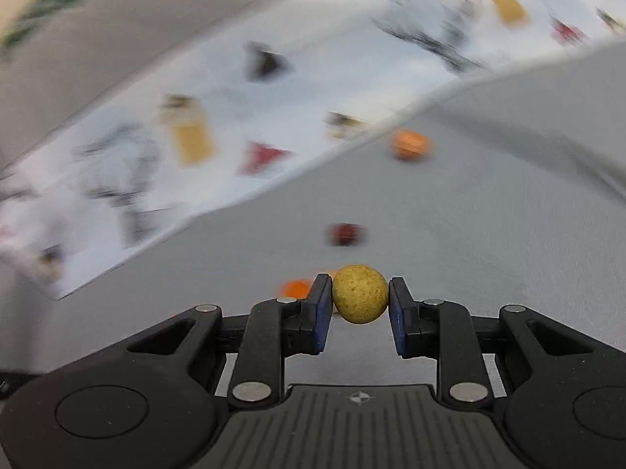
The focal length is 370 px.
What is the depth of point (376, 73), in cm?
59.3
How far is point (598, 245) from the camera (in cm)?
27.2
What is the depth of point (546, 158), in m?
0.370
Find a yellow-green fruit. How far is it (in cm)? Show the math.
Location: (360, 294)
Endpoints: (360, 265), (360, 323)
Size in pixels = 323 - 265 = 58 px
True size ≈ 2.1 cm
Depth = focal length · true size / size in pixels = 370 · 2.1 / 58 = 13.4 cm
